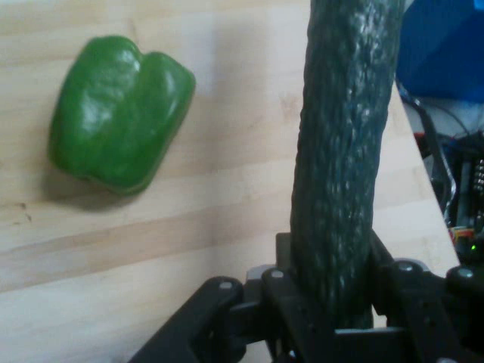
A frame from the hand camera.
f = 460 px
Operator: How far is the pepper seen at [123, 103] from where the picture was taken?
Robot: It's about 9.8 inches away.
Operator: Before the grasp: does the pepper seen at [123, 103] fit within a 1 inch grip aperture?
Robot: no
